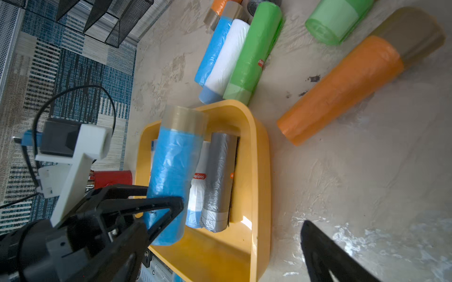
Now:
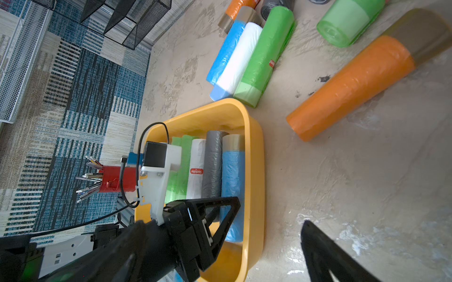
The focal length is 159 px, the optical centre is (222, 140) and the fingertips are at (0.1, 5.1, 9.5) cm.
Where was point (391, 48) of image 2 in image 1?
[380, 49]
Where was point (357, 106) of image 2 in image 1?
[347, 107]
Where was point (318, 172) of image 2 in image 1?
[311, 174]
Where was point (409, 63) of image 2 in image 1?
[399, 65]
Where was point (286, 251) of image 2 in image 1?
[281, 253]
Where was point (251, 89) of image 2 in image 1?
[240, 91]
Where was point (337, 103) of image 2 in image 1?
[327, 105]
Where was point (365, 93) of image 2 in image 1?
[355, 96]
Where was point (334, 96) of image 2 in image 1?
[324, 98]
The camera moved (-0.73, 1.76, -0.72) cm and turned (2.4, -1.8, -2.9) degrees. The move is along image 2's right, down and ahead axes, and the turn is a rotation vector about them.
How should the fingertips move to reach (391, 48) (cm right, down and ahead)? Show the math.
In image 1: (380, 49)
Lens distortion: small
Corrected for the turn = (380, 49) rotated by (-2.4, 1.8, 2.9) degrees = (391, 63)
Disparity in y = 63 - 48 = 15 px
Pixels from centre = 63 - 140 = -77 px
Depth = (focal length * move down - pixels from centre * move ahead) / disparity = (159 * 1.76 - (-77) * (-0.72)) / 15 = (279.84 - 55.44) / 15 = 224.4 / 15 = 15.0 cm
Right of the camera: about 16.1 cm
Down from the camera: about -8.1 cm
From the fingertips = (right, down, depth) - fingertips = (16.1, -8.1, 15.0) - (0.1, 5.1, 9.5) = (16.0, -13.2, 5.5) cm
Would the fingertips close on that exact spot? no
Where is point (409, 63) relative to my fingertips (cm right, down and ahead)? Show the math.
In image 1: (399, 65)
Lens distortion: small
Corrected for the turn = (399, 65) rotated by (-2.4, 1.8, 2.9) degrees = (411, 80)
Disparity in y = 80 - 63 = 17 px
Pixels from centre = 80 - 140 = -60 px
Depth = (focal length * move down - pixels from centre * move ahead) / disparity = (159 * 1.76 - (-60) * (-0.72)) / 17 = (279.84 - 43.2) / 17 = 236.64 / 17 = 13.9 cm
Right of the camera: about 16.5 cm
Down from the camera: about -6.3 cm
From the fingertips = (right, down, depth) - fingertips = (16.5, -6.3, 13.9) - (0.1, 5.1, 9.5) = (16.4, -11.4, 4.4) cm
Would the fingertips close on that exact spot? no
